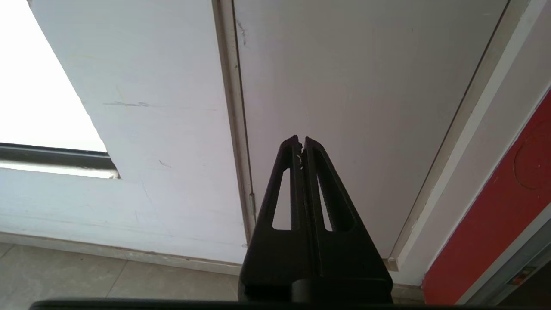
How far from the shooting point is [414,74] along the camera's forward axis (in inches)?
23.73

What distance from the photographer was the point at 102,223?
1.112 metres

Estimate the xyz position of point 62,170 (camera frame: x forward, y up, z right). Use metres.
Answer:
(0.948, -0.040, -0.724)

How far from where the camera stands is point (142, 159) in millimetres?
840

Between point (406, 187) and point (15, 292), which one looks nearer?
point (406, 187)

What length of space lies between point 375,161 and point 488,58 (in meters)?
0.332

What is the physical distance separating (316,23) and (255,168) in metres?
0.436

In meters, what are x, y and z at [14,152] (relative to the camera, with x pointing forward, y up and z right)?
(0.990, 0.020, -0.923)

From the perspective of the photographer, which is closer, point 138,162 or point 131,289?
point 138,162

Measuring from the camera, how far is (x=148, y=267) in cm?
122.9

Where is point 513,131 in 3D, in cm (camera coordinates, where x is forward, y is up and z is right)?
(61.2, 5.8, 52.2)

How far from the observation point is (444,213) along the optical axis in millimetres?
800

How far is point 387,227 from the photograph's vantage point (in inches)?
36.65

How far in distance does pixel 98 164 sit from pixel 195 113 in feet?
1.560

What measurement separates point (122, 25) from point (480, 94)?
78.3 centimetres

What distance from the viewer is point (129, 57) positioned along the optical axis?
0.634 meters

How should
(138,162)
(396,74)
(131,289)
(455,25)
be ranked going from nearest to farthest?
(455,25), (396,74), (138,162), (131,289)

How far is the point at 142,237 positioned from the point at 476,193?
1.165m

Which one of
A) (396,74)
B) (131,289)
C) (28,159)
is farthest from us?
(131,289)

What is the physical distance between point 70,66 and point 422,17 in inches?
31.00

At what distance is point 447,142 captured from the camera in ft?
2.281

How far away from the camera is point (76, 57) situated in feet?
2.141

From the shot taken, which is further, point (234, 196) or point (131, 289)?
point (131, 289)
